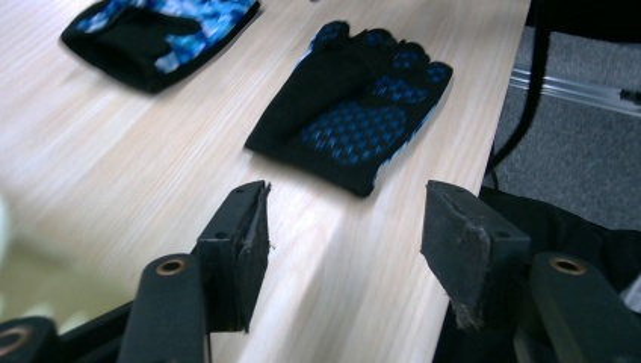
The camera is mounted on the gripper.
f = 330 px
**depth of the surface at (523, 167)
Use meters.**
0.932 m

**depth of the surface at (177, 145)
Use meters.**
0.182 m

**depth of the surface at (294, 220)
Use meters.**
0.156 m

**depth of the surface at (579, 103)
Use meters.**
1.050 m

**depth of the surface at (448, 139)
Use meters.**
0.176 m

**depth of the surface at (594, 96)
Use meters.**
1.062 m

